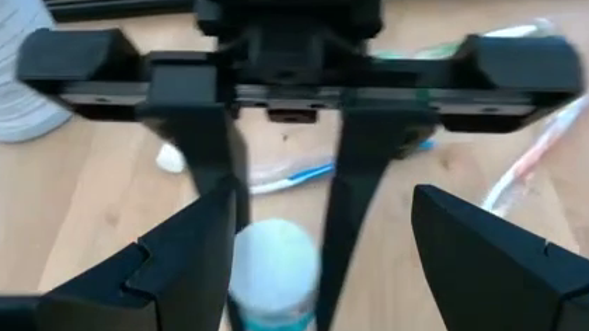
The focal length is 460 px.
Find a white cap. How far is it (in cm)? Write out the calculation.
Pixel: (274, 277)
Endpoints: (274, 219), (274, 313)
Size in pixels = 313 − 219 = 94 px
True size ≈ 2.1 cm
Depth = focal length × true size ÷ size in pixels = 460 × 2.1 ÷ 94 = 10.3 cm
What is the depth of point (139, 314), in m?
0.054
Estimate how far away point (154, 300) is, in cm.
5.9
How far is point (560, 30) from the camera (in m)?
0.431
